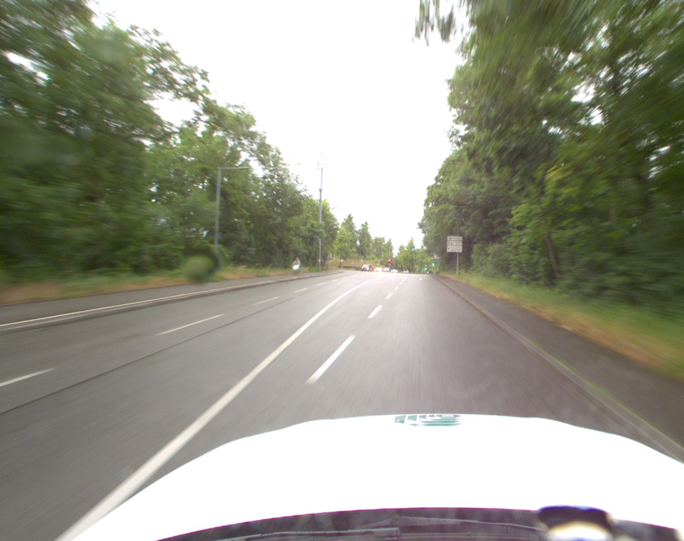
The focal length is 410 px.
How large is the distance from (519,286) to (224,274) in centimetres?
2044

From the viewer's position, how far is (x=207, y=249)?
3211 cm

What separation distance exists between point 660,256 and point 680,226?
114 centimetres

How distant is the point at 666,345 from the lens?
488cm

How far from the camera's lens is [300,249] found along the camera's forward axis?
183 ft

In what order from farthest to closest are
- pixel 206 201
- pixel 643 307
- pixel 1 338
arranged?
pixel 206 201, pixel 1 338, pixel 643 307

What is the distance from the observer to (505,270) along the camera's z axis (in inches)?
880

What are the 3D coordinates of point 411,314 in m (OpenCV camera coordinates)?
(2.05, 1.25, 11.55)

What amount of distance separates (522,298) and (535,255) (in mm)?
4481

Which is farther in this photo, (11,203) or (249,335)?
(11,203)

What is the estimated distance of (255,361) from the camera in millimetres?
6576

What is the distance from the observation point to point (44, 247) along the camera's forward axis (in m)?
18.5

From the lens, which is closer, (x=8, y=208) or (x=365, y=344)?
(x=365, y=344)

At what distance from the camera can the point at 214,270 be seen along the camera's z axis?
3265cm

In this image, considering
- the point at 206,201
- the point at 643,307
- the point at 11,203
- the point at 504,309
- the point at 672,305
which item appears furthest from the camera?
the point at 206,201

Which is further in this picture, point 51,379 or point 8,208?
point 8,208

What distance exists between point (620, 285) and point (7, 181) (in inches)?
763

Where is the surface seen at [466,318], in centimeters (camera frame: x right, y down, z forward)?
(332, 126, 1036)

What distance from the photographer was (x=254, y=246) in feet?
133

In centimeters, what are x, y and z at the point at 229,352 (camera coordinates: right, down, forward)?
(-179, 135, 738)

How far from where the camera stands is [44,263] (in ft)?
61.7

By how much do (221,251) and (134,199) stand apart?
260 inches

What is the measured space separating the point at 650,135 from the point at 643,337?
9.44 ft
